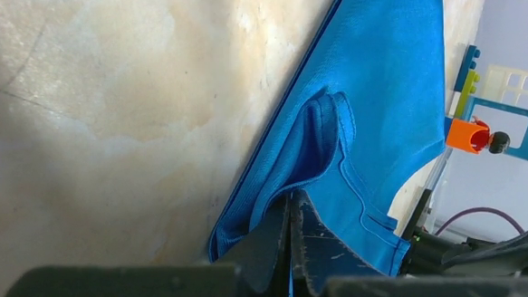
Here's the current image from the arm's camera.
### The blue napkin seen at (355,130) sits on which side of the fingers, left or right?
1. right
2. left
1

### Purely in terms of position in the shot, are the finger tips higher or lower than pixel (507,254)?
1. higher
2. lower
1

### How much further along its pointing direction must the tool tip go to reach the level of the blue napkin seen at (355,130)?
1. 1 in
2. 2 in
2

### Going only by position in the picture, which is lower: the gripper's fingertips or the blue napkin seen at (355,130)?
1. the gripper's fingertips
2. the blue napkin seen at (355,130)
1

